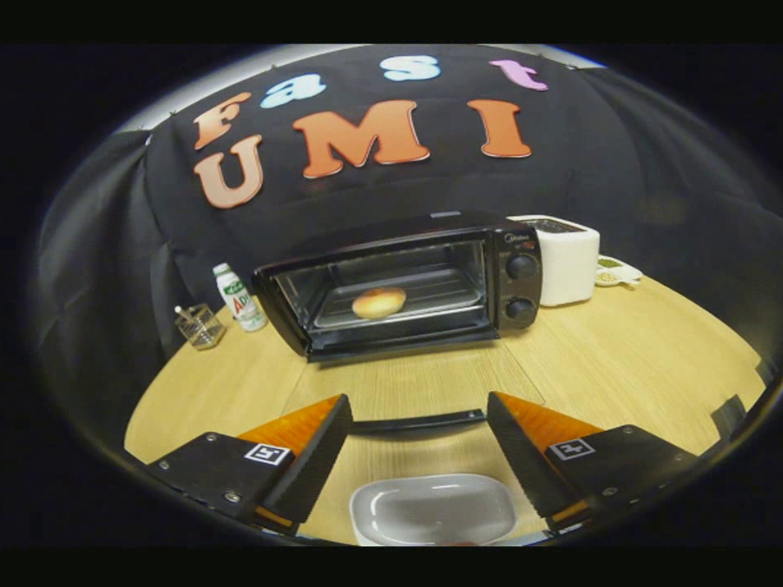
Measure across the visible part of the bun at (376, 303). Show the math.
Physical size ≈ 7.0 cm
Edges: (352, 305), (403, 301)
Size in pixels = √((403 - 352)² + (305 - 301)²) = 51 px
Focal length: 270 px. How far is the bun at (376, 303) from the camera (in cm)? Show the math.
Depth = focal length · physical size / size in pixels = 270 · 7.0 / 51 = 37.1 cm
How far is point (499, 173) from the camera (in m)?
0.691
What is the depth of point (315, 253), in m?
0.302
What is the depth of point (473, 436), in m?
0.240
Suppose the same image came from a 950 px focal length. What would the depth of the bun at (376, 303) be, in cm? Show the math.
Depth = focal length · physical size / size in pixels = 950 · 7.0 / 51 = 130.4 cm
